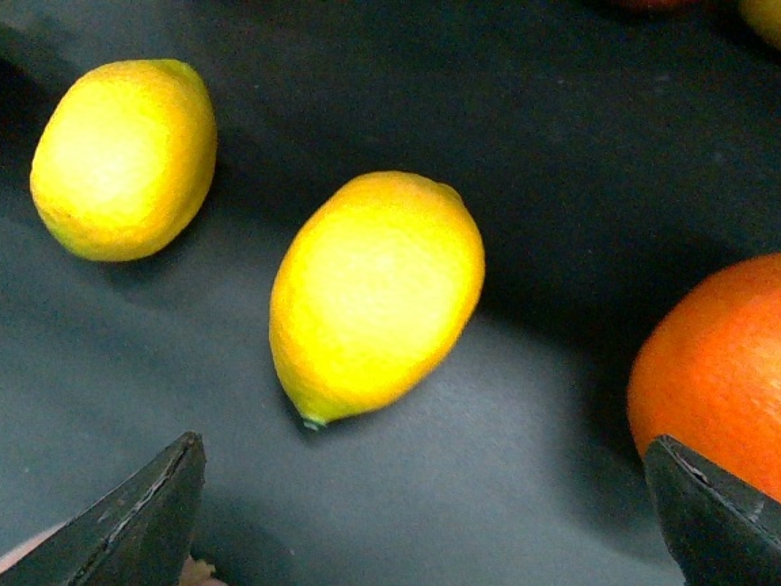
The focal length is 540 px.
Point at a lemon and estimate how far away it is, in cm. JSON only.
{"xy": [376, 291], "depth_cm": 15.2}
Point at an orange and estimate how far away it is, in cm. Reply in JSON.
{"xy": [730, 382], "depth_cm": 13.5}
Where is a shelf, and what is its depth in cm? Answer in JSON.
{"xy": [553, 123], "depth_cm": 24.0}
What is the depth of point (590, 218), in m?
0.23
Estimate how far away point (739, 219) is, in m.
0.22
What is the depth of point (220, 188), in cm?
22.3
